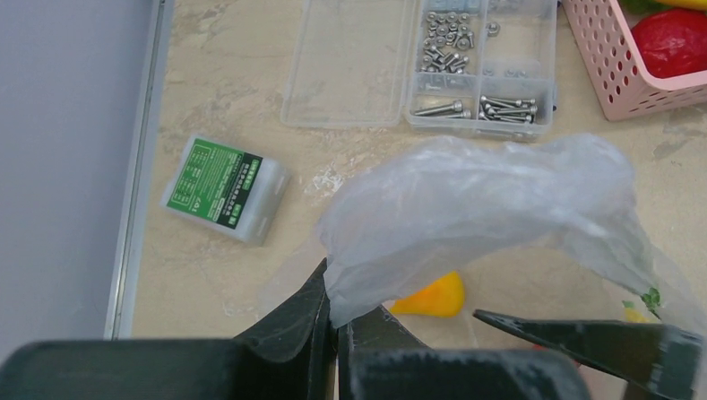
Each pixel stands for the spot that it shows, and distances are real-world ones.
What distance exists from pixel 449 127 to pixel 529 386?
37.7cm

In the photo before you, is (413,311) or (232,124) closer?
(413,311)

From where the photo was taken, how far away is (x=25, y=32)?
0.388 m

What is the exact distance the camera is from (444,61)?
411 millimetres

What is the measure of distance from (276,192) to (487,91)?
0.784ft

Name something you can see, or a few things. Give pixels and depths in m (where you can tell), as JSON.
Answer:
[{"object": "bag", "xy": [478, 196]}, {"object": "small green-labelled box", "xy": [226, 187], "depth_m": 0.377}]

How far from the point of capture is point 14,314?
1.185 feet

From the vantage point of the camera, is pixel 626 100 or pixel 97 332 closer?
pixel 626 100

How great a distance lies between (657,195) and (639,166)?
3.1 centimetres

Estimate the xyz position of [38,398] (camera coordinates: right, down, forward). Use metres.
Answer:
(-0.024, 0.015, 0.030)

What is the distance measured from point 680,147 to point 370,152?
0.295 m

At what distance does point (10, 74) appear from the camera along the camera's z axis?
1.217 feet

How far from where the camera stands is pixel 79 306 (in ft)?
1.398

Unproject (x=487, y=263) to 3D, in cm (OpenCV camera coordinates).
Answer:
(12.6, 5.9, 35.6)

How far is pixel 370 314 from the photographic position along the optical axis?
3.59 inches

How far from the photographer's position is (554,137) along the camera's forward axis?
37.6cm

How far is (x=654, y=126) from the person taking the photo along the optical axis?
360 mm

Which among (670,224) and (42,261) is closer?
(670,224)
